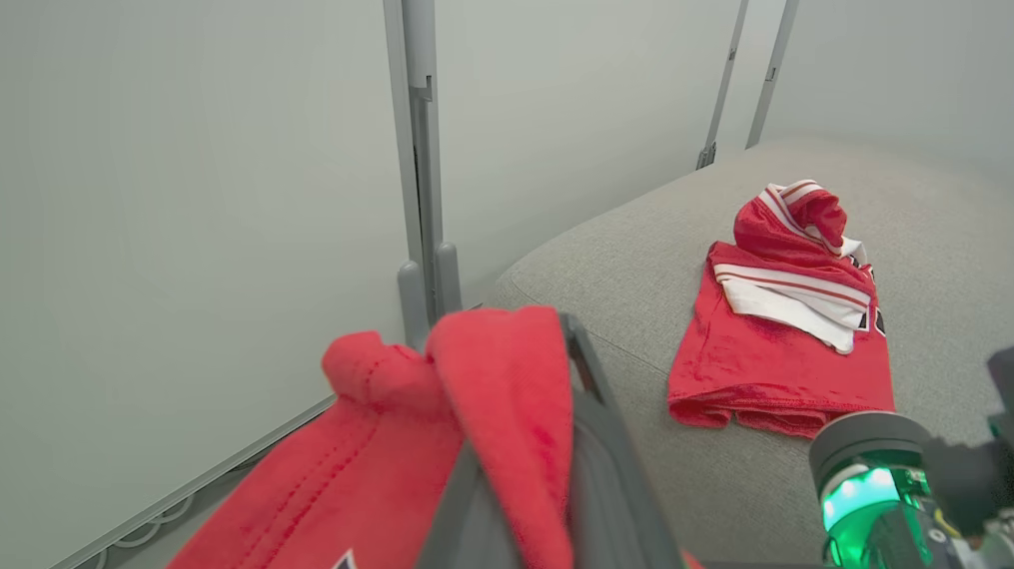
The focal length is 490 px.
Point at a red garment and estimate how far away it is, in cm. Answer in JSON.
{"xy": [779, 367], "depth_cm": 39.7}
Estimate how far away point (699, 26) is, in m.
1.19
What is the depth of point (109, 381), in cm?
48.0
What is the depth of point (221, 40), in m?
0.45
